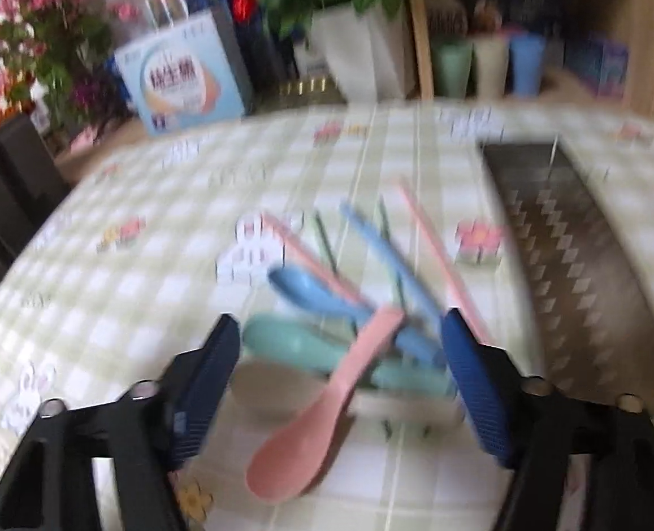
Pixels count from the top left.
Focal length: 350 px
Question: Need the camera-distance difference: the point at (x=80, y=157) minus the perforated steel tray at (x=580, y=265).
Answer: 23.5 in

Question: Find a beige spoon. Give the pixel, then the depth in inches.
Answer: (x=276, y=387), 8.7 in

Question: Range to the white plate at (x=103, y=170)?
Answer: I don't see any white plate in this image.

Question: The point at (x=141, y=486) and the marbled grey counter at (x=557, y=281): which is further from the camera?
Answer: I can't tell, because I don't see any marbled grey counter.

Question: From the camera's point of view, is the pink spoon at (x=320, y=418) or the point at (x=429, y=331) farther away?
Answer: the point at (x=429, y=331)

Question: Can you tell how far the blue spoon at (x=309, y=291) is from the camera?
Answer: 10.8 in

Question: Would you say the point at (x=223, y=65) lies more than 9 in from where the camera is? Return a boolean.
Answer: true

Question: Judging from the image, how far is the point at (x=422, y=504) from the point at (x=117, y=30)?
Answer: 50.0 in

